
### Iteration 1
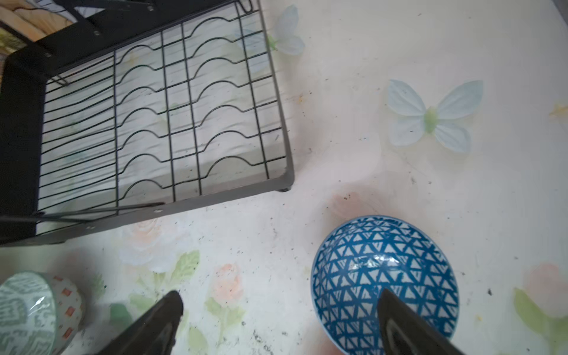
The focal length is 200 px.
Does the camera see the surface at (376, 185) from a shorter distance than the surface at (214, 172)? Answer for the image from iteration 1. Yes

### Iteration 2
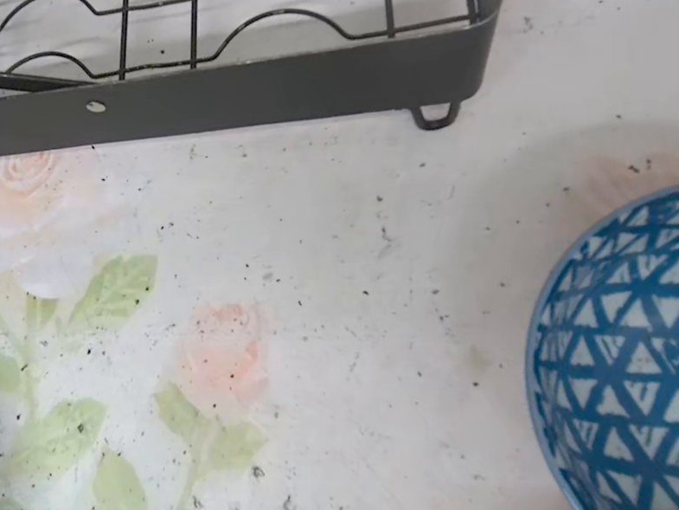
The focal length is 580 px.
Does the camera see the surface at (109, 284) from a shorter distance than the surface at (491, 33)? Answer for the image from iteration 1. No
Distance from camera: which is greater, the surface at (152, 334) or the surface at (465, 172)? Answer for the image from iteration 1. surface at (465, 172)
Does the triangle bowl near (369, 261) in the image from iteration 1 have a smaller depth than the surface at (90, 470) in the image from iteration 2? Yes
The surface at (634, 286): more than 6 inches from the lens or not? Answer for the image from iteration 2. Yes
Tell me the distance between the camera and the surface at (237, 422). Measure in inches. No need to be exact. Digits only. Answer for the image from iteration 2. 10
